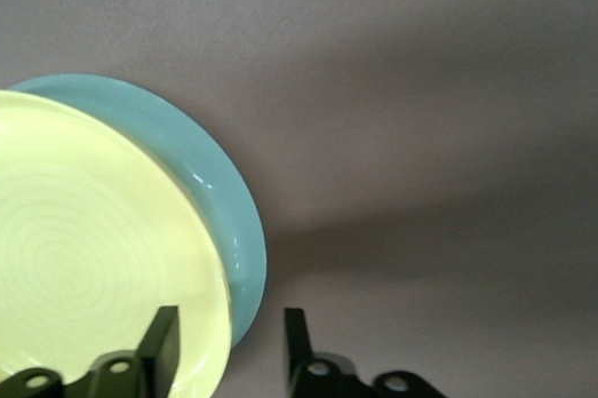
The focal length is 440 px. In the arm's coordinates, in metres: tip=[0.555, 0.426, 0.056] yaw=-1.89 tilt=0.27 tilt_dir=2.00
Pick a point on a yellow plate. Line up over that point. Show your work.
Yellow plate: at (45, 237)
Going straight down, the gripper lands at: (261, 263)
Gap right in the picture ≈ -0.111 m
Gap up in the picture ≈ 0.010 m
Picture right, in the arm's axes = (cos(yaw), sin(yaw)) = (cos(-1.89), sin(-1.89)) = (-0.314, -0.949)
Picture up, in the arm's axes = (-sin(yaw), cos(yaw)) = (0.949, -0.314)
Move = gap right × picture right + gap up × picture up = -0.111 × (-0.314, -0.949) + 0.010 × (0.949, -0.314) = (0.044, 0.102) m
Goal = tip + move = (0.555, 0.426) + (0.044, 0.102) = (0.599, 0.528) m
Distance to move = √(0.044² + 0.102²) = 0.111 m
Lined up already (within 0.02 m)? 0.111 ≥ 0.02, so no
